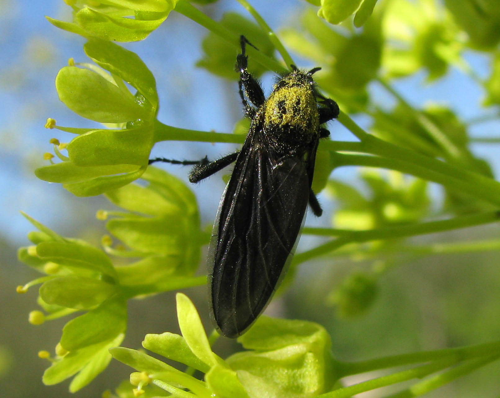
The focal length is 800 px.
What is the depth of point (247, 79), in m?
0.04
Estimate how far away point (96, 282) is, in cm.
3.3
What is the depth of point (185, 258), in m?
0.04
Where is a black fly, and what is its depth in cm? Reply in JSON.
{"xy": [262, 193], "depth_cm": 3.5}
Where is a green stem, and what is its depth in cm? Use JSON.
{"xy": [192, 134], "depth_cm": 3.2}
